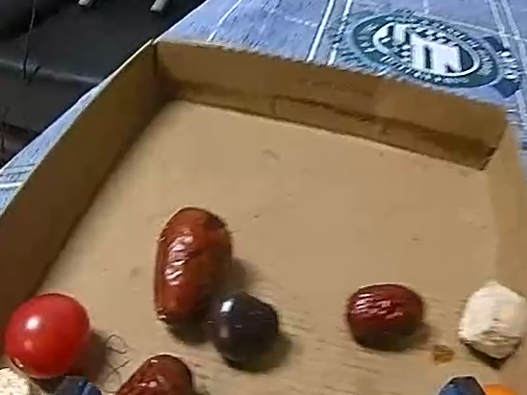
Listing them right to left as the camera sees them, which should I name first, the red tomato near (46, 331) or the dark round fruit near (244, 327)?
Answer:
The dark round fruit
Is the red tomato near (46, 331) the wrong answer to 'which is more to the right in this image, the red tomato near (46, 331) or the dark round fruit near (244, 327)?'
Answer:
Yes
